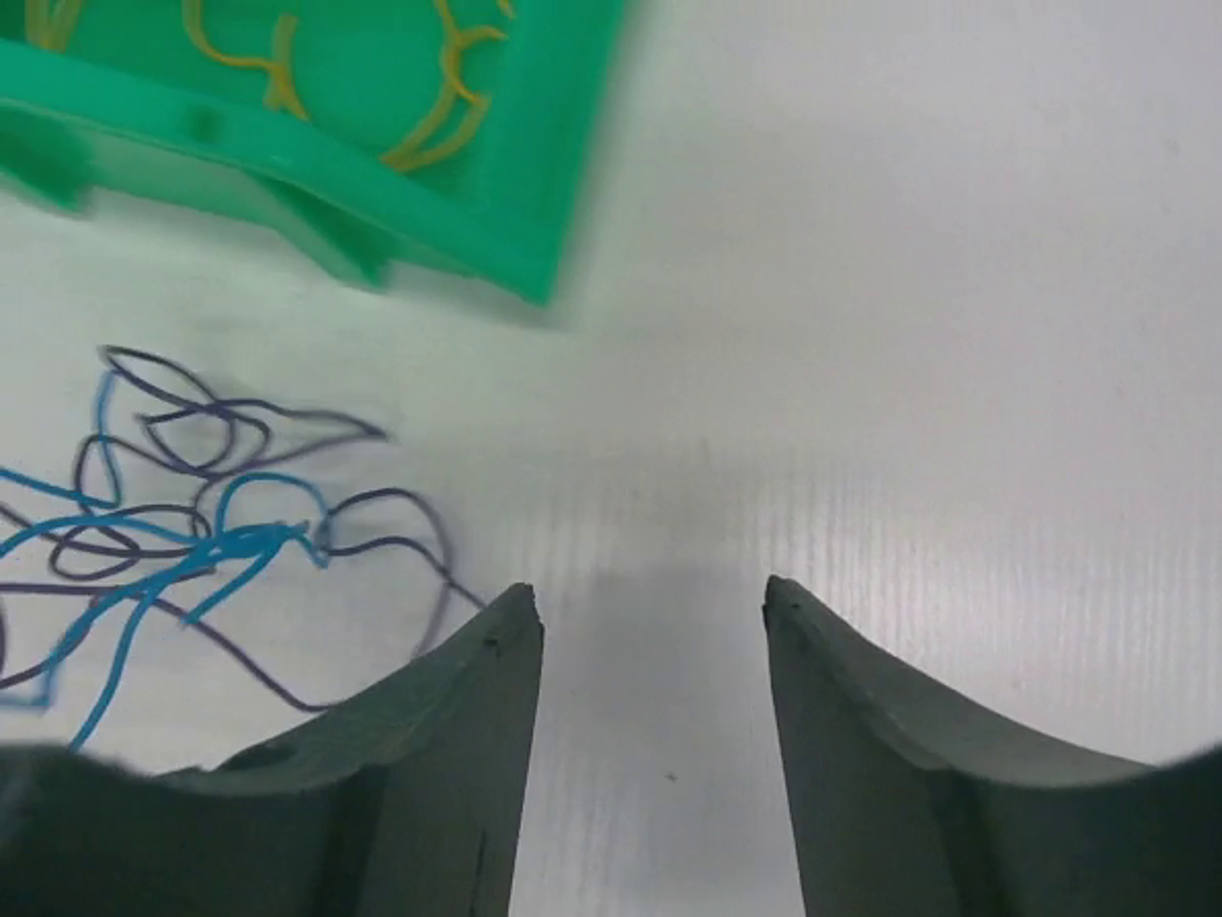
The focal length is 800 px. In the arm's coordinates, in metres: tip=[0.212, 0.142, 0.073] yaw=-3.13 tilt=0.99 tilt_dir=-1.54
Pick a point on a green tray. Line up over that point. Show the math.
Green tray: pixel (134, 113)
Spot straight below the gripper: (663, 595)
Offset right in the picture ≈ -0.091 m
Offset up in the picture ≈ 0.086 m
Picture right, in the arm's axes = (cos(yaw), sin(yaw)) = (cos(-3.13), sin(-3.13)) = (-1.000, -0.012)
Picture up, in the arm's axes = (-sin(yaw), cos(yaw)) = (0.012, -1.000)
Move = offset right * picture right + offset up * picture up = -0.091 * (-1.000, -0.012) + 0.086 * (0.012, -1.000) = (0.092, -0.085) m
New position = tip + move = (0.212, 0.142) + (0.092, -0.085) = (0.304, 0.057) m
Distance to move = sqrt(0.092^2 + (-0.085)^2) = 0.125 m
Lined up already (within 0.02 m)? 0.125 >= 0.02, so no
